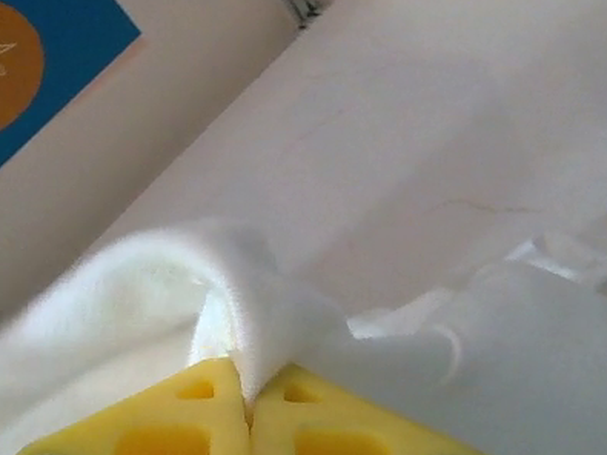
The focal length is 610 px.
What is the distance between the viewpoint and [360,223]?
1.678ft

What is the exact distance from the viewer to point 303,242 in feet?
1.746

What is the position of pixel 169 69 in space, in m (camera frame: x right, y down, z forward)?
(-0.185, -0.218, 0.811)

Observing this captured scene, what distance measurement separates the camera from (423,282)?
440mm

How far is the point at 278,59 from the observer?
802 millimetres

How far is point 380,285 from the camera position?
45.8cm

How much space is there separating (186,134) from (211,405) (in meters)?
0.805

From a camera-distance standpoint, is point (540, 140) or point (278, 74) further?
point (278, 74)

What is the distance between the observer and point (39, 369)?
0.122 m

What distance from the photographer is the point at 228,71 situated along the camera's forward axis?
0.871m

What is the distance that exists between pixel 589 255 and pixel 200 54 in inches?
24.09

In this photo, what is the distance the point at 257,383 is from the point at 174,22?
31.27 inches

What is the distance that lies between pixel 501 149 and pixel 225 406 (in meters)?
0.451

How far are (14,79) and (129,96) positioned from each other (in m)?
0.151

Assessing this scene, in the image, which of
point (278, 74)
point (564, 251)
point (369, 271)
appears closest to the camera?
point (564, 251)

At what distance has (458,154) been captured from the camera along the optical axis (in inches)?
19.99

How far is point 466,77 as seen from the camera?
0.571 meters

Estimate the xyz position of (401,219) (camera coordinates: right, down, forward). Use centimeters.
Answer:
(7.7, -0.7, 49.2)

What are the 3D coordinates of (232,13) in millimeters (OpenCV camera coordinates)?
(-103, -312, 851)

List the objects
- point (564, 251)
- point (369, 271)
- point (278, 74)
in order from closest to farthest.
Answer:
point (564, 251), point (369, 271), point (278, 74)

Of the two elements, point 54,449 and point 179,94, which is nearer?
point 54,449

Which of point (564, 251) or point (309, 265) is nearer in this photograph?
point (564, 251)

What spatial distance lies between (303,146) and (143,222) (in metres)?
0.213
